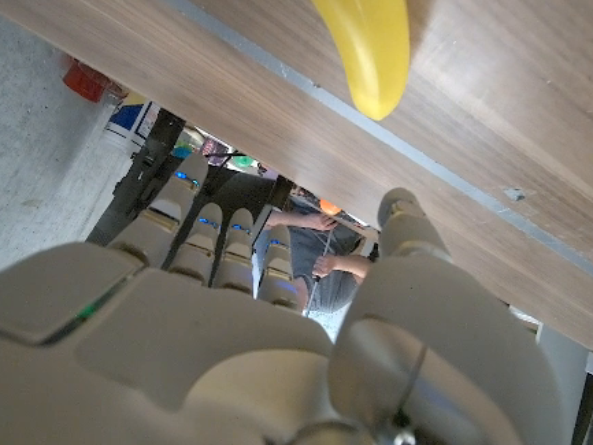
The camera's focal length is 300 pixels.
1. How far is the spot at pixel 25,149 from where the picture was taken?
70.1 centimetres.
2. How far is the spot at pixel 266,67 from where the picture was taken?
24.8 centimetres.
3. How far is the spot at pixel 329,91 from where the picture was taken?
23.9 centimetres.
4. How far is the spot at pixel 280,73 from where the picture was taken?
24.6 centimetres.
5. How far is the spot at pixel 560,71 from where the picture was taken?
14.9 centimetres.
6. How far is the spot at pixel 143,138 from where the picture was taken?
69.9 centimetres.
